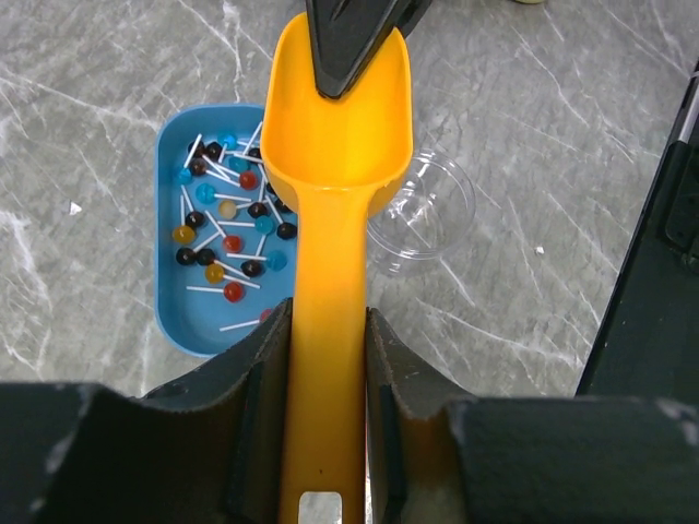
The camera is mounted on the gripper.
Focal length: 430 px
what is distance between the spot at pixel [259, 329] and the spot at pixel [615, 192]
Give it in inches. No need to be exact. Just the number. 16
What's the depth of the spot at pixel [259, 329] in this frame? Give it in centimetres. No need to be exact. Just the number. 12
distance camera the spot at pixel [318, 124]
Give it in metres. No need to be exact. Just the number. 0.19
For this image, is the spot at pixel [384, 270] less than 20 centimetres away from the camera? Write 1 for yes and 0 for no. 0
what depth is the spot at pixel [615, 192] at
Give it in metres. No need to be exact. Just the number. 0.40
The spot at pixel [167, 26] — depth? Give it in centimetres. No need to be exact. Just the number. 39
